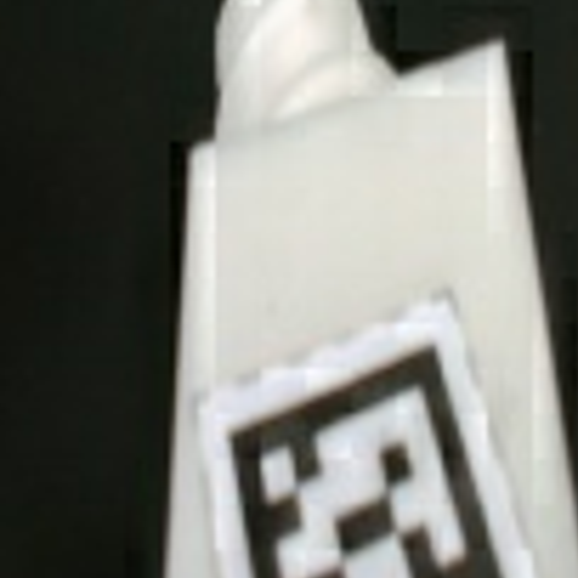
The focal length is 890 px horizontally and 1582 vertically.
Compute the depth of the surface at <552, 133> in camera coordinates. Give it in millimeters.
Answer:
146 mm.
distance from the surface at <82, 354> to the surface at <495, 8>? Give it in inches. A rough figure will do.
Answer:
3 in.
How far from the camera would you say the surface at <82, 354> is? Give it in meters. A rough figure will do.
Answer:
0.13 m.
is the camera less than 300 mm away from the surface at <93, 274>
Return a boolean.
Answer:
True
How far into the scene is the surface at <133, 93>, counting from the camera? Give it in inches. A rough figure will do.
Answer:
6 in.
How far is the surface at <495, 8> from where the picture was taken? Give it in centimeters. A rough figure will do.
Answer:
16 cm.
